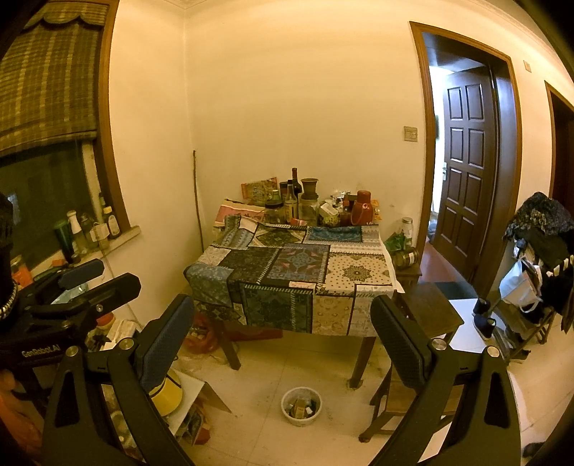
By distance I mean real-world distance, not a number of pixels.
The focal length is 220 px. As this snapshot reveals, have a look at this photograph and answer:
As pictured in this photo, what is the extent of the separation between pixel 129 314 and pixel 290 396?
0.871 meters

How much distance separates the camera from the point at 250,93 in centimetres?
109.4

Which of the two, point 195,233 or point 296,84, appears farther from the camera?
point 195,233

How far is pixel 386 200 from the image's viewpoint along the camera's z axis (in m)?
1.177

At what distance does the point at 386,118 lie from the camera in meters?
0.982

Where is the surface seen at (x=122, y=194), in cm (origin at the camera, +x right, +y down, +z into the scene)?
(-77.9, -21.2, 86.9)

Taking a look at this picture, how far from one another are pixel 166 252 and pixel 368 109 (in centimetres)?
142.2

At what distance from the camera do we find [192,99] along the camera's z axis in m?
1.171

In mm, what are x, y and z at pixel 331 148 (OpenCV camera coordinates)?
(281, -492, 1140)

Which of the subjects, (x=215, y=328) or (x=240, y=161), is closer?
(x=215, y=328)

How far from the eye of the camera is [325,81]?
97.3 centimetres

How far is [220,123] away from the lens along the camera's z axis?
47.82 inches

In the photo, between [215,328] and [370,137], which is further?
[370,137]

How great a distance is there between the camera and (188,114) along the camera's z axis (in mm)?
1225

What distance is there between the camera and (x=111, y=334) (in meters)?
0.471

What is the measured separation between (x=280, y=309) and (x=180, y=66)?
1.562 meters

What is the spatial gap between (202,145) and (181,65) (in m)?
0.628

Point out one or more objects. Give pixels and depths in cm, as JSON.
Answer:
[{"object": "table", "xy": [355, 276], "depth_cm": 67.7}, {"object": "small white bin", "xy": [301, 406], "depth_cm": 75.8}]
